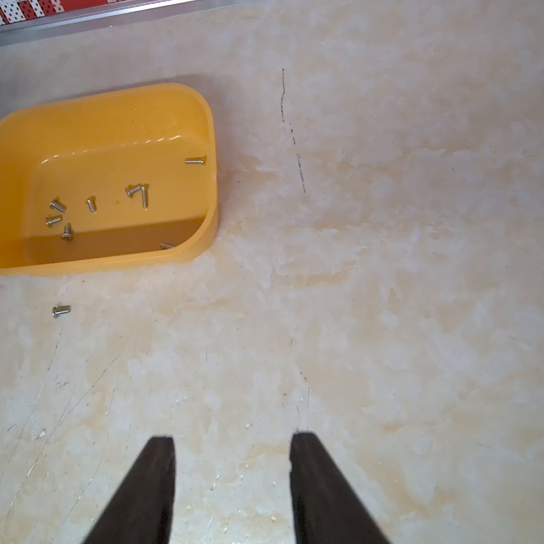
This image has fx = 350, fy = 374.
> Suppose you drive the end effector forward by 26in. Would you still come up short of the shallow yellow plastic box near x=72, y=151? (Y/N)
N.
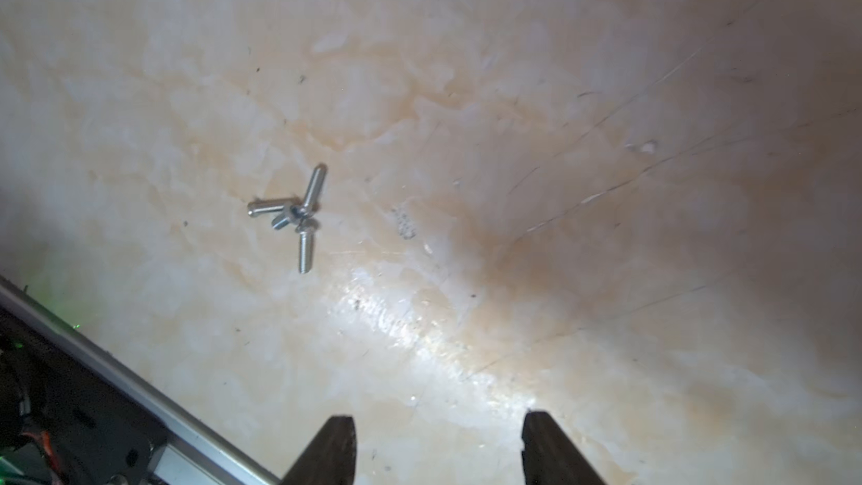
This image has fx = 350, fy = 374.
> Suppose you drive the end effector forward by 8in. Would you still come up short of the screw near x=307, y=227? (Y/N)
N.
